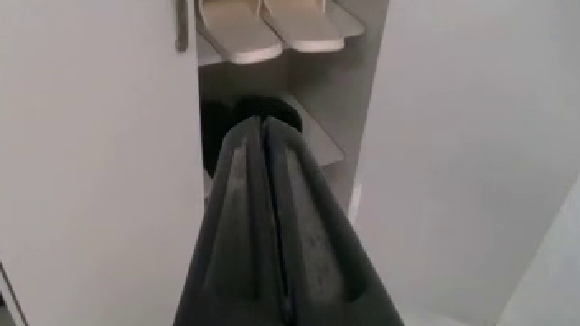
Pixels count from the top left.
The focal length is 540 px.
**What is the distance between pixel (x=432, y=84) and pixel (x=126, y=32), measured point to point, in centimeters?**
Around 34.6 cm.

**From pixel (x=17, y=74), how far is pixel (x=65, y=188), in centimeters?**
Approximately 13.6 cm.

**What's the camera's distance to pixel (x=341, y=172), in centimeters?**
That's 76.4 cm.

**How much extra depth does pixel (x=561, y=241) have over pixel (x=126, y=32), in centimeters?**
I'd say 67.8 cm.

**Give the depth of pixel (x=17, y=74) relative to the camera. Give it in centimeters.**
I'd say 43.5 cm.

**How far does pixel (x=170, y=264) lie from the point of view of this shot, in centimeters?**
It's 66.2 cm away.

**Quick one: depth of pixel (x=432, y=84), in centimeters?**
It's about 62.6 cm away.

